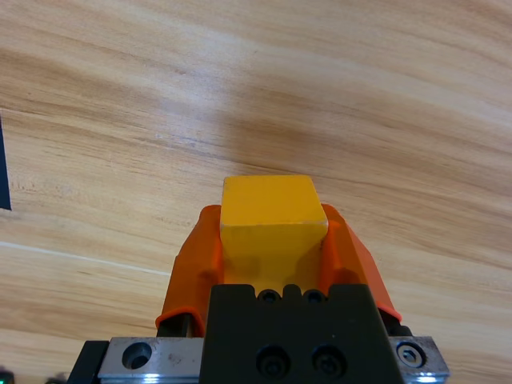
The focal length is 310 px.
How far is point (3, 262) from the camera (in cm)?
21.9
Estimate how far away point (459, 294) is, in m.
0.239
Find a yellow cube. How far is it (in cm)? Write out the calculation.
Location: (271, 220)
Edge pixels: (220, 236), (327, 231)
Size in pixels = √((327 − 220)² + (236 − 231)²) = 107 px
Physical size ≈ 4.0 cm
Distance from the camera = focal length × physical size ÷ size in pixels = 310 × 4.0 ÷ 107 = 11.6 cm
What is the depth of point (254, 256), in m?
0.122
